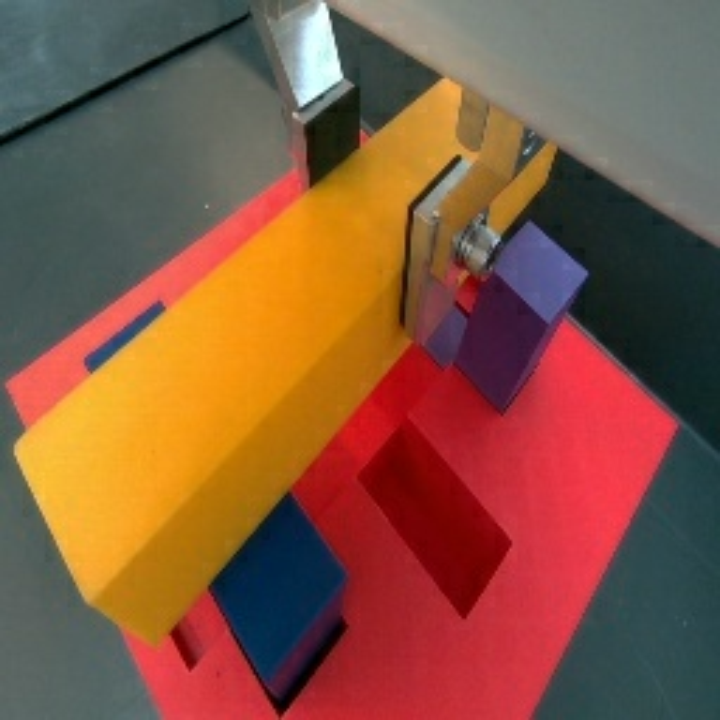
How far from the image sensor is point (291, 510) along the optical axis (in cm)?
13.0

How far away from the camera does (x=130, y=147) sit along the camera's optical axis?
0.352 meters

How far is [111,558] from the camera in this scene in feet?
0.272

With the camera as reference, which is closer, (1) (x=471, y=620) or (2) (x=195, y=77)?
(1) (x=471, y=620)

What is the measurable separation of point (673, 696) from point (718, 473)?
0.110m

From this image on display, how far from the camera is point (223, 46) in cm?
41.7

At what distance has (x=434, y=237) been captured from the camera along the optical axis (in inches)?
4.15

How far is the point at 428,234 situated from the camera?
0.343 feet

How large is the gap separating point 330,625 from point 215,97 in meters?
0.358

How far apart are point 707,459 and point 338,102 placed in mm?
282

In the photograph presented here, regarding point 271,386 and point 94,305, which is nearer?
point 271,386

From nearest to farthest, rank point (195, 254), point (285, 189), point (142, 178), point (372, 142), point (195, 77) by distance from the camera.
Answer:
point (372, 142) → point (195, 254) → point (285, 189) → point (142, 178) → point (195, 77)

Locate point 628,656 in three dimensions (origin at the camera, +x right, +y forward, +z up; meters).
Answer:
(0.140, 0.220, -0.113)

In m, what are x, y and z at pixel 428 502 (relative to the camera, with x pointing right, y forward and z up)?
(0.040, 0.229, -0.056)

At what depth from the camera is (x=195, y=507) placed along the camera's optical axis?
9.3 centimetres

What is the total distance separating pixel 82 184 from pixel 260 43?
0.196 m

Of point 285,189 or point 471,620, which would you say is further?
point 285,189

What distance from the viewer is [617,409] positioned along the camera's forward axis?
0.702 feet

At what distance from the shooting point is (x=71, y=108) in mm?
369

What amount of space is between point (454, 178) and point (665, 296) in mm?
217

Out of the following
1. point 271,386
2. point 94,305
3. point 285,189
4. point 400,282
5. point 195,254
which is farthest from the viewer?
point 94,305

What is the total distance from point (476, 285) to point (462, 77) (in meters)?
0.201

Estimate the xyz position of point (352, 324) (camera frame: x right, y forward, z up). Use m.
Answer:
(0.000, 0.110, 0.007)
